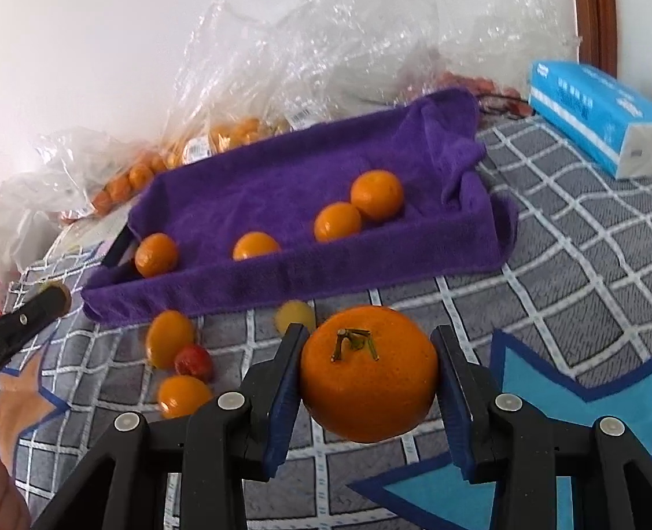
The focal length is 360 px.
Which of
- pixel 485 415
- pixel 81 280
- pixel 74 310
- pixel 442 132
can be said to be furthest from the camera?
pixel 81 280

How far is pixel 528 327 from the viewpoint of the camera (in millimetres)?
164

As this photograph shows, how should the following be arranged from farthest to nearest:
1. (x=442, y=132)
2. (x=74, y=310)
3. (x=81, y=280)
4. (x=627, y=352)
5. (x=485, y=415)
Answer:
1. (x=81, y=280)
2. (x=74, y=310)
3. (x=442, y=132)
4. (x=627, y=352)
5. (x=485, y=415)

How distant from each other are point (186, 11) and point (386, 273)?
492 mm

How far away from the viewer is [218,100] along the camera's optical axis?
0.432 metres

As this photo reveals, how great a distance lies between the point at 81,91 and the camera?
0.468 m

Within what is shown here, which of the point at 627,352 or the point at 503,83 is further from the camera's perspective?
the point at 503,83

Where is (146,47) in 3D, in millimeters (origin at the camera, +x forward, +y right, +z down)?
(434, -296, -331)

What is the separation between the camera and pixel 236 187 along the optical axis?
37.7 cm

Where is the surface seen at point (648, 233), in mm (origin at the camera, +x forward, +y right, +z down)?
(164, 212, -18)

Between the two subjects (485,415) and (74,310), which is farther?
(74,310)

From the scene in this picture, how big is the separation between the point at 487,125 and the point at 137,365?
38.6 cm

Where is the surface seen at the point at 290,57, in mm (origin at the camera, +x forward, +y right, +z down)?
(395, -52, -259)

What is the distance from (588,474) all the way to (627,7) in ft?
2.032

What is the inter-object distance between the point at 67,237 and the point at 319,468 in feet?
1.754

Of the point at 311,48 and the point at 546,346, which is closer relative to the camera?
the point at 546,346

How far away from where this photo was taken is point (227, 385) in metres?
0.200

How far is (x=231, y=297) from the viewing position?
0.233 m

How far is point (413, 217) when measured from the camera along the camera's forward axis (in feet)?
0.814

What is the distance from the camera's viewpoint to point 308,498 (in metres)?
0.135

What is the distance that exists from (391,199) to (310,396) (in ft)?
0.601

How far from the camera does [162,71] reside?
46.3 cm

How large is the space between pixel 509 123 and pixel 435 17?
0.136 metres
